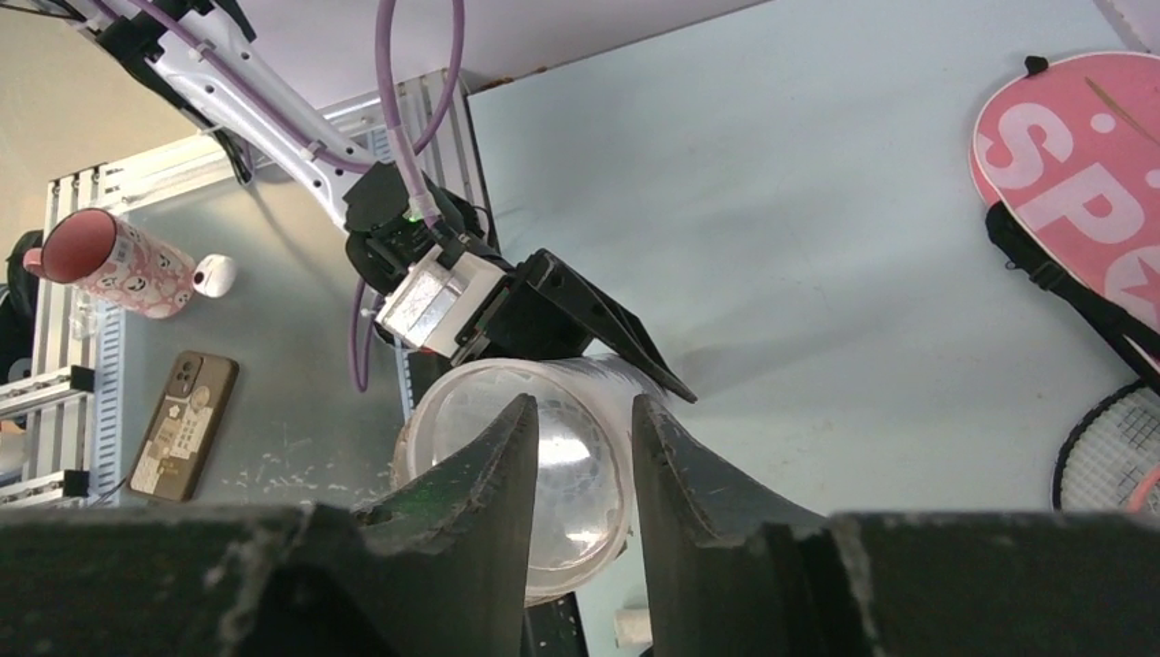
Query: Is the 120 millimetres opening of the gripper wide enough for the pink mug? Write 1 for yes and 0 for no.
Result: 1
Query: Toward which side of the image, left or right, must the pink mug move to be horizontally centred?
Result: right
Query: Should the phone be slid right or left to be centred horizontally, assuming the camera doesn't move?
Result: right
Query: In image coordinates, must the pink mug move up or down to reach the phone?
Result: down
